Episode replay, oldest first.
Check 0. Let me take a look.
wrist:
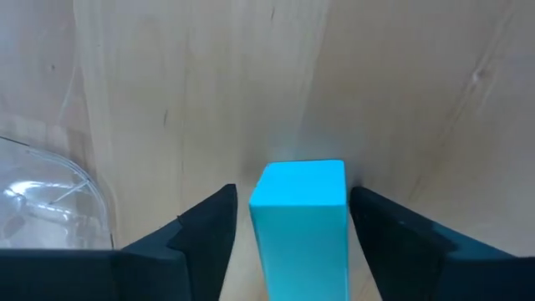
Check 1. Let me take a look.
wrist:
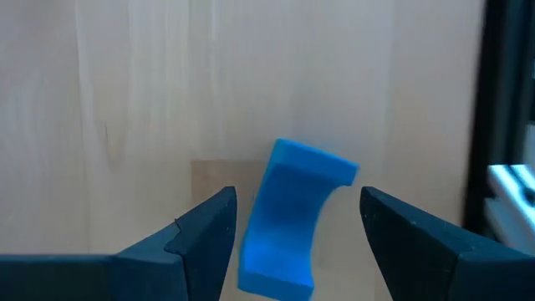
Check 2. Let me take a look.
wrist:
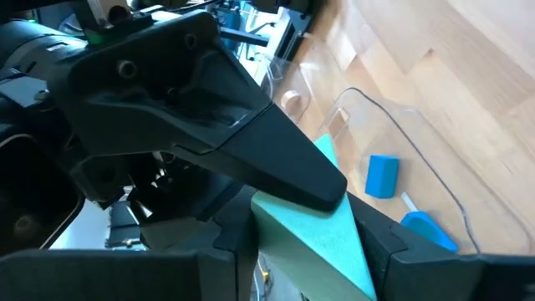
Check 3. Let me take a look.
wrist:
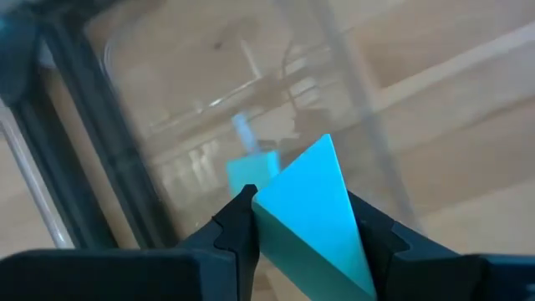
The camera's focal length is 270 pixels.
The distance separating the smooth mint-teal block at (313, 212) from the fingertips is three centimetres.
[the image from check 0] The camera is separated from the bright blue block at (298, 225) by eight centimetres.
